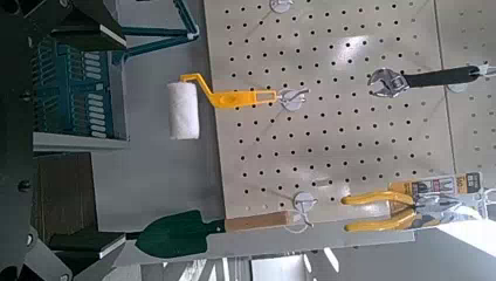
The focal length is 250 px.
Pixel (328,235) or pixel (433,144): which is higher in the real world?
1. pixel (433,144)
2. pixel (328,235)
1
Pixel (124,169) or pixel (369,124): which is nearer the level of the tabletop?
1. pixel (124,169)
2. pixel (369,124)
1
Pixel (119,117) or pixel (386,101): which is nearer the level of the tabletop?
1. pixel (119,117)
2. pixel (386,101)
2
